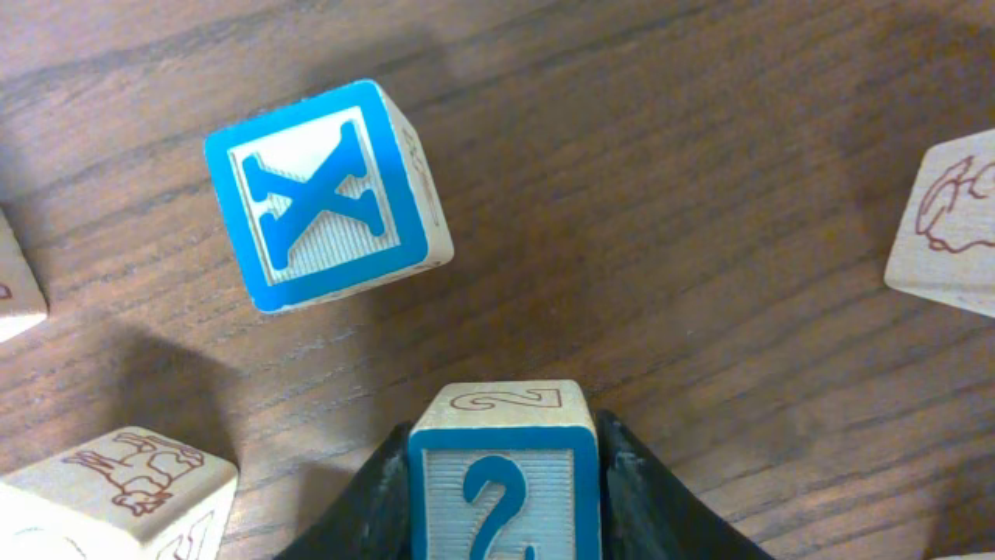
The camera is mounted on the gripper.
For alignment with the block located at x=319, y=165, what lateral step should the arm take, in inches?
1.1 inches to the left
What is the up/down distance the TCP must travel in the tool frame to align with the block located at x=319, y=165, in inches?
2.1 inches up
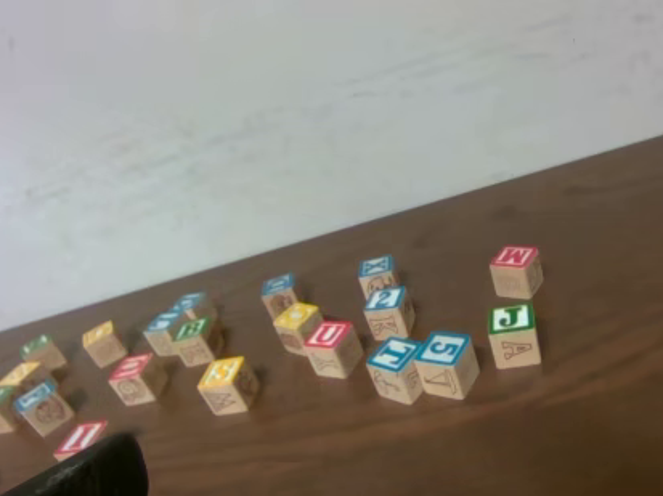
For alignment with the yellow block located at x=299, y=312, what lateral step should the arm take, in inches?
3.3 inches to the left
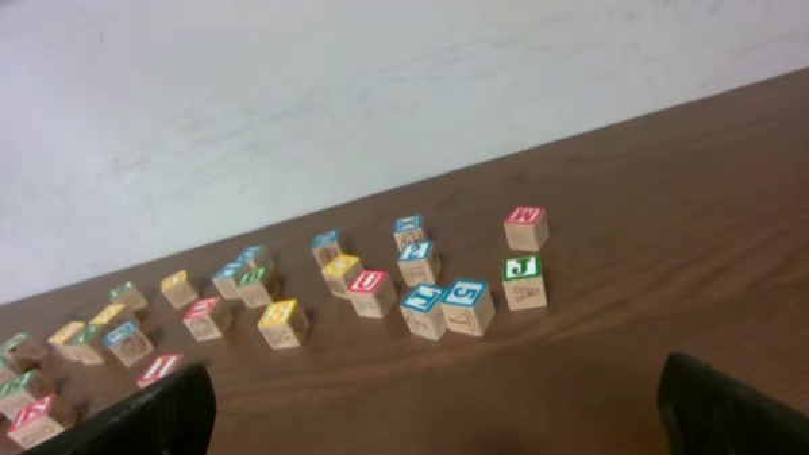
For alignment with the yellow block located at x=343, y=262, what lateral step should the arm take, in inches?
3.3 inches to the left
